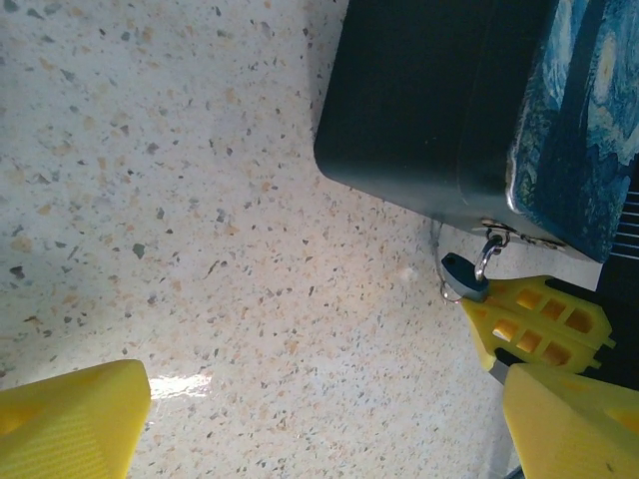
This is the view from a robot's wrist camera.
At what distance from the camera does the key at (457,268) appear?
7.5 inches.
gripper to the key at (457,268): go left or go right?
Right.
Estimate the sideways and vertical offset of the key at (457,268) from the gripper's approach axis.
2.5 inches right, 1.0 inches down.
